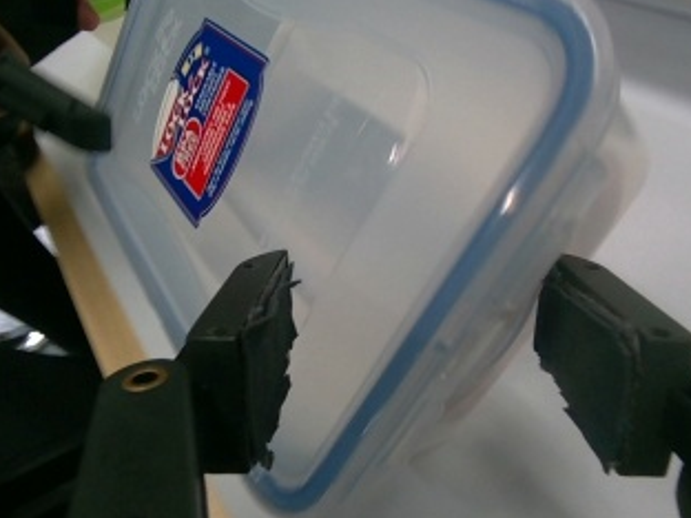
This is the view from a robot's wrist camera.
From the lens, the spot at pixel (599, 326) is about 76 millimetres away.
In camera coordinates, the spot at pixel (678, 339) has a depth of 65 millimetres.
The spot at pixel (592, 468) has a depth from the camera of 139 millimetres.
